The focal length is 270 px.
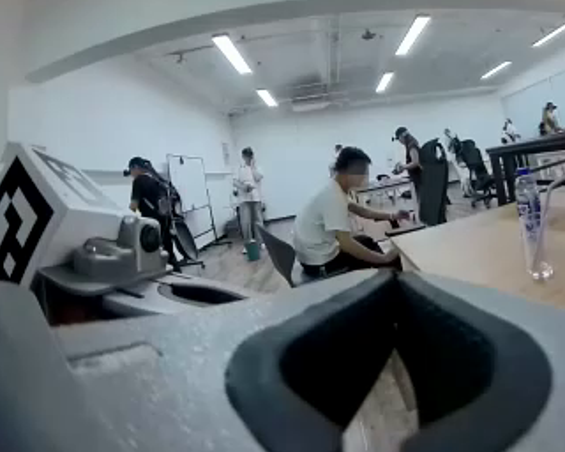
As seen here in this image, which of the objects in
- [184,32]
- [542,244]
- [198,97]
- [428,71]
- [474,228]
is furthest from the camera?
[198,97]

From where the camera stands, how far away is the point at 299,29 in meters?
3.53

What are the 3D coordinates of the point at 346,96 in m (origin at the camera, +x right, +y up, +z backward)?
(1.218, 2.658, -5.009)

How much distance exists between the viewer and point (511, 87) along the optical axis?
147.21 inches

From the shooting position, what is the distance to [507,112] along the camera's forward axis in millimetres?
4057

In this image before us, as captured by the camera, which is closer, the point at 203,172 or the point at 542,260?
the point at 542,260

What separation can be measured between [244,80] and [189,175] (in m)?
2.22

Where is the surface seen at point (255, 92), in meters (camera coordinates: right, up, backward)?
(-0.743, 2.814, -5.569)

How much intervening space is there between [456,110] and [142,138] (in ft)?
19.14

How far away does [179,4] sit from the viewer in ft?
4.92

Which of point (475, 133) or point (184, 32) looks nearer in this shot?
point (184, 32)

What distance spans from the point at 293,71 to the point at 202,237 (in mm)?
3718

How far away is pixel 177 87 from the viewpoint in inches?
183.03

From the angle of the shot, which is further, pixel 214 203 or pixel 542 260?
pixel 214 203

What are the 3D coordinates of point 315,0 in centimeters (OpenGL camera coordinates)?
(10.0, 143.0, -135.6)

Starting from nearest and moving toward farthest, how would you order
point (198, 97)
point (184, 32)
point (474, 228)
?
1. point (474, 228)
2. point (184, 32)
3. point (198, 97)

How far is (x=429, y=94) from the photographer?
14.868ft

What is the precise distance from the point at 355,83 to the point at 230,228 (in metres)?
4.24

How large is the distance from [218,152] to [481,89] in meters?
6.17

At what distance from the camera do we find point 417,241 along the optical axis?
0.92 metres

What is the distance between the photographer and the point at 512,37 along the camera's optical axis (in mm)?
2884

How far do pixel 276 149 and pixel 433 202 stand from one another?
450.3cm

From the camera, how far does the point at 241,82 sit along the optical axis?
208.60 inches
